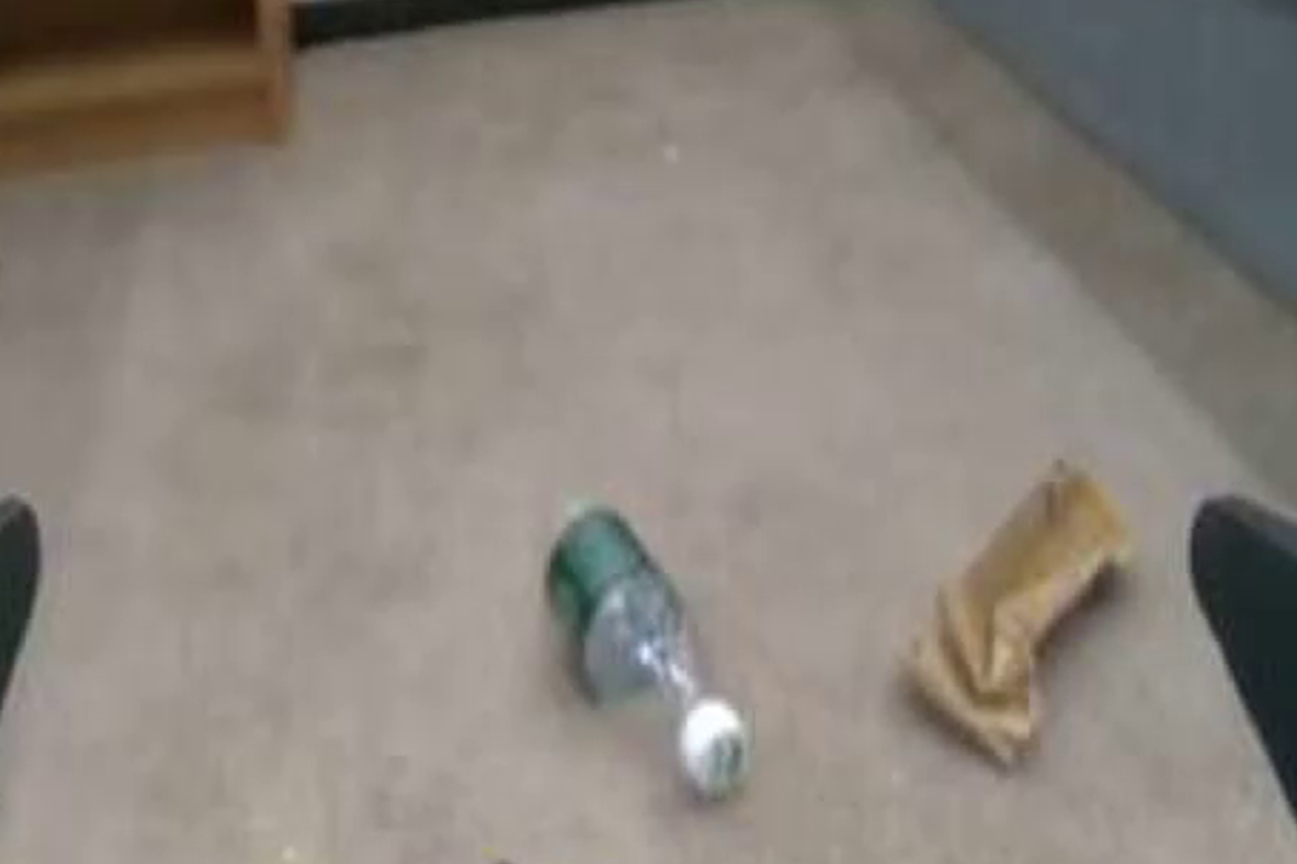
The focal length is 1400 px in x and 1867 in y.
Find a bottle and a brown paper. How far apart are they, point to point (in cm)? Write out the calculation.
Bottle: at (611, 594), depth ~ 74.6 cm
Brown paper: at (1056, 551), depth ~ 76.5 cm
Offset in the image plane ~ 24.6 cm
Depth offset = 76.5 - 74.6 = 1.9 cm
Total distance = sqrt(offset in the image plane**2 + depth offset**2) = sqrt(24.6**2 + 1.9**2) = 24.7 cm
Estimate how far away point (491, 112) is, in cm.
158.8
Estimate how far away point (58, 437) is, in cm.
107.7
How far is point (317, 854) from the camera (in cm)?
70.3
